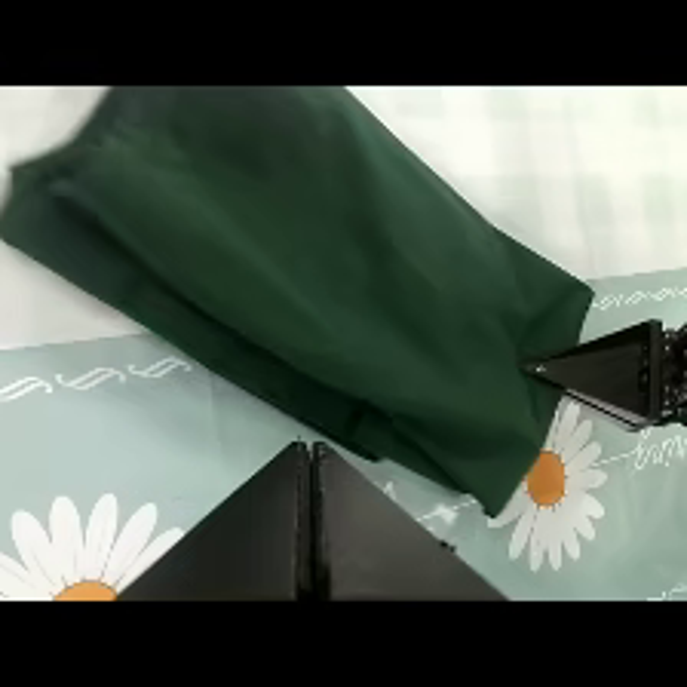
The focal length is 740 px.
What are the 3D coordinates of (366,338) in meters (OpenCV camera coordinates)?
(0.026, -0.009, 0.412)

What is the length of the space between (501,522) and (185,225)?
0.28 meters

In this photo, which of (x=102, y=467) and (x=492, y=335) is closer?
(x=102, y=467)

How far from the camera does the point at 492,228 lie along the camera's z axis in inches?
19.24

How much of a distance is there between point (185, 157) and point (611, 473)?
1.214ft

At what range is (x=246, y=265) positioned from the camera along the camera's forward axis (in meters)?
0.37

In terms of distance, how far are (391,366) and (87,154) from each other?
0.19m

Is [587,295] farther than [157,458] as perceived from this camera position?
Yes

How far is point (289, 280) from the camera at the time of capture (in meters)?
0.39

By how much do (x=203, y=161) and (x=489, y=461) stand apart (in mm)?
248

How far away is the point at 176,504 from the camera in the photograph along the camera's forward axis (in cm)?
36.6

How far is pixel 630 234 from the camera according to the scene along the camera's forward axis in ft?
1.85

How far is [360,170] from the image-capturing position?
16.29 inches

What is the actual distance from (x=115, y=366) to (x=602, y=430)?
0.35 meters

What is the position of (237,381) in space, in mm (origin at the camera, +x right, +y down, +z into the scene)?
(-43, 14, 386)

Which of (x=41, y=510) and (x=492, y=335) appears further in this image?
(x=492, y=335)

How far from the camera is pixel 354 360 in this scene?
40.2cm

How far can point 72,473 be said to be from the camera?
1.122 ft

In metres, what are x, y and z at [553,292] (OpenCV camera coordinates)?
(0.161, -0.043, 0.509)

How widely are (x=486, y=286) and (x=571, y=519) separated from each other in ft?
0.58

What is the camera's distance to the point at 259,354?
1.290 feet
